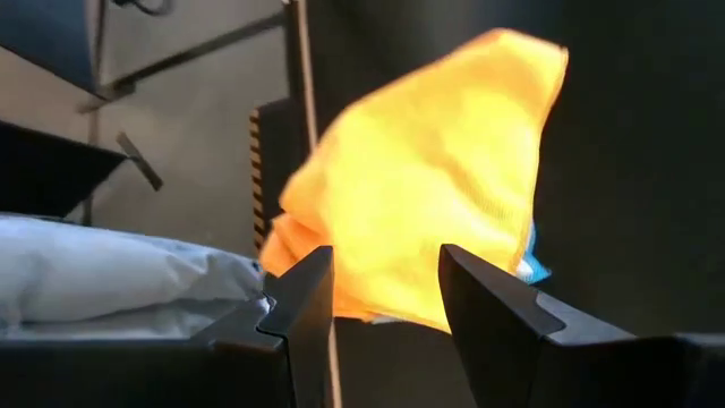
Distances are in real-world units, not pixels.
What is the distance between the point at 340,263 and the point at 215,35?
6.422 ft

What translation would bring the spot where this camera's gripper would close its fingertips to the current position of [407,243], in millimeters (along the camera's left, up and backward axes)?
(-19, -7, -123)

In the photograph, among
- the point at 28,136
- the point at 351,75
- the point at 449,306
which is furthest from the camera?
the point at 28,136

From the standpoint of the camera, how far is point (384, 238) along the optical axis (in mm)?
232

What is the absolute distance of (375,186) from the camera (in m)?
0.246

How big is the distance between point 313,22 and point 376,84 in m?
0.107

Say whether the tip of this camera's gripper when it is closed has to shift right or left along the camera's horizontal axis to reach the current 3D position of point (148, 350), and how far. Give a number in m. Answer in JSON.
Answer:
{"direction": "left", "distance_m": 0.030}

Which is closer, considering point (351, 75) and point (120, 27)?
point (351, 75)

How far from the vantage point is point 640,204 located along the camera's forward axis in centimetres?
24.4

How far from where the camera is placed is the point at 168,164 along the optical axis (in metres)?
1.802

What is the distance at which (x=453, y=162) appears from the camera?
0.249 meters

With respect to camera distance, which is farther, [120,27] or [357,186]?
[120,27]

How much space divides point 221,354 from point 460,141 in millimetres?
240

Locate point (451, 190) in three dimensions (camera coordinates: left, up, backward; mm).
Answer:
(-60, 7, -244)

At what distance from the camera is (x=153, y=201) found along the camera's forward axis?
179.5cm

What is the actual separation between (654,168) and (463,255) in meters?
0.227

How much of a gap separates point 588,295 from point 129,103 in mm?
2347

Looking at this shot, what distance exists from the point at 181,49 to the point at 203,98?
362mm

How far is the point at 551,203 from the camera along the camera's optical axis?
0.872 ft

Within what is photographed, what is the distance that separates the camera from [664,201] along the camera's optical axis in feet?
0.787

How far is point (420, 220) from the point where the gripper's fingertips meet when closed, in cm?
13.1

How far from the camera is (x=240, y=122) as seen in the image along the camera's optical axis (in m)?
1.659

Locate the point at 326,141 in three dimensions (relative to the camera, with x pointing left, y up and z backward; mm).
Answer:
(25, 45, -273)

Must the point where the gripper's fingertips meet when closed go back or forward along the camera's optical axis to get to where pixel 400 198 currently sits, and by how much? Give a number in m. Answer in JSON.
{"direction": "forward", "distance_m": 0.133}

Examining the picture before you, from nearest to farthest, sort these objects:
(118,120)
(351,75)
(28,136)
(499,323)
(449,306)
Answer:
1. (499,323)
2. (449,306)
3. (351,75)
4. (28,136)
5. (118,120)

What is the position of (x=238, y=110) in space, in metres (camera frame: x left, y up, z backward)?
(0.554, 0.415, -1.680)
